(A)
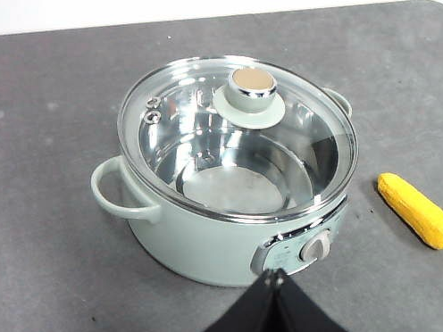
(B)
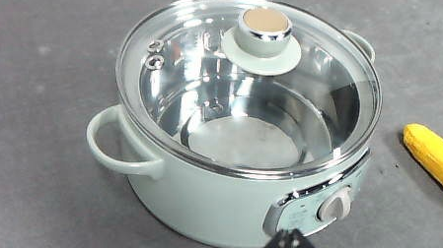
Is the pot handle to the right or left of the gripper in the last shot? Left.
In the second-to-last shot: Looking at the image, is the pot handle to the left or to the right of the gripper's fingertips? Left.
